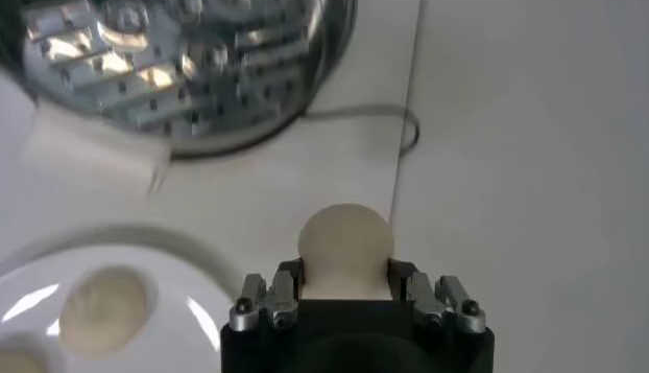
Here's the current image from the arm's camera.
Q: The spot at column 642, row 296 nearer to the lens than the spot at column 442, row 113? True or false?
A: false
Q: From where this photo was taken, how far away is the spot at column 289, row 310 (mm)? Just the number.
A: 145
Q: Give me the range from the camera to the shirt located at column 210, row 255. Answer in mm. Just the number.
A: shirt not visible
